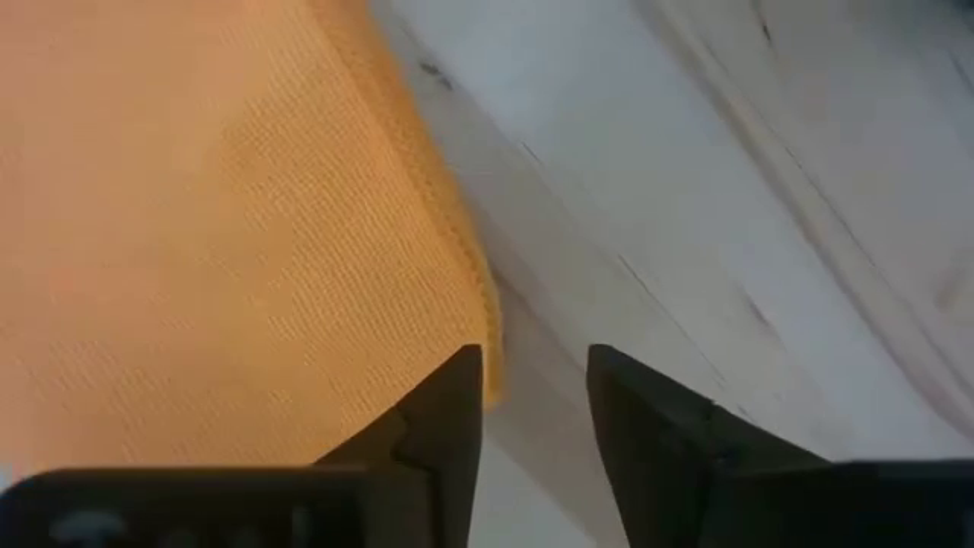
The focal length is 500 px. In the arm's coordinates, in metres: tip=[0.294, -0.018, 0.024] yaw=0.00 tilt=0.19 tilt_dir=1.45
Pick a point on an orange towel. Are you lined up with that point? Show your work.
Orange towel: at (245, 280)
Going straight down, the gripper lands at: (523, 319)
Error right in the picture ≈ -0.079 m
Error up in the picture ≈ 0.012 m
Picture right, in the arm's axes = (cos(yaw), sin(yaw)) = (cos(0.00), sin(0.00)) = (1.000, 0.000)
Picture up, in the arm's axes = (-sin(yaw), cos(yaw)) = (0.000, 1.000)
Move = error right × picture right + error up × picture up = -0.079 × (1.000, 0.000) + 0.012 × (0.000, 1.000) = (-0.079, 0.012) m
Target = tip + move = (0.294, -0.018) + (-0.079, 0.012) = (0.215, -0.006) m
Distance to move = √((-0.079)² + 0.012²) = 0.080 m
Lined up (within 0.02 m)? 0.080 ≥ 0.02, so no
